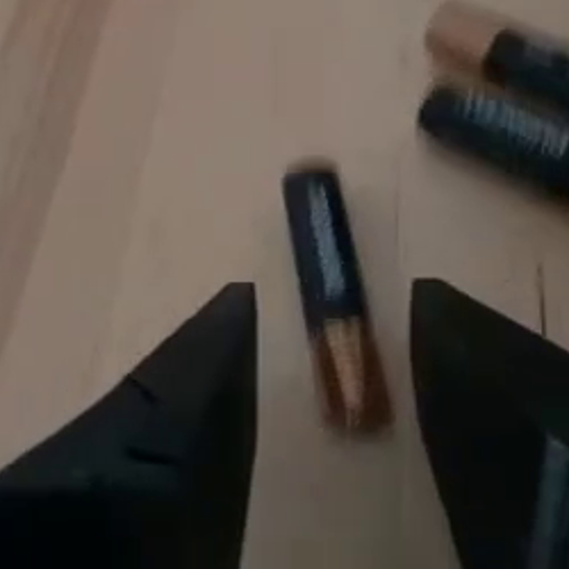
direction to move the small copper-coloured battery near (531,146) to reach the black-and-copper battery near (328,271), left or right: left
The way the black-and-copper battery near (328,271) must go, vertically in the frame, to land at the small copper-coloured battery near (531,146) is up.
